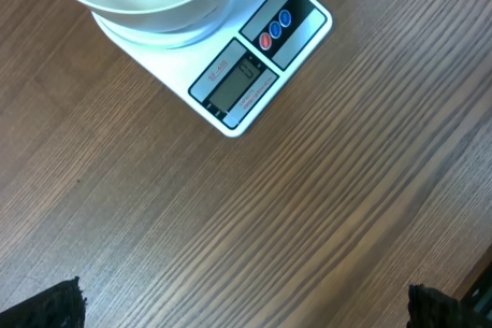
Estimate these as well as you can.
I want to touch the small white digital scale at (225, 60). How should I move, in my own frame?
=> Left: 1.0 inches, up: 1.1 inches, forward: 10.3 inches.
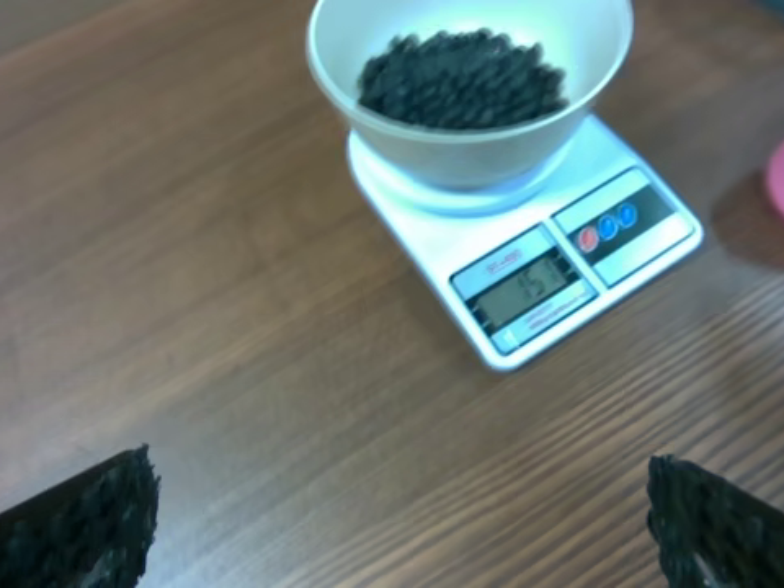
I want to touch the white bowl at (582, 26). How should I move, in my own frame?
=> Right: 3.8 inches, up: 3.1 inches, forward: 10.9 inches.
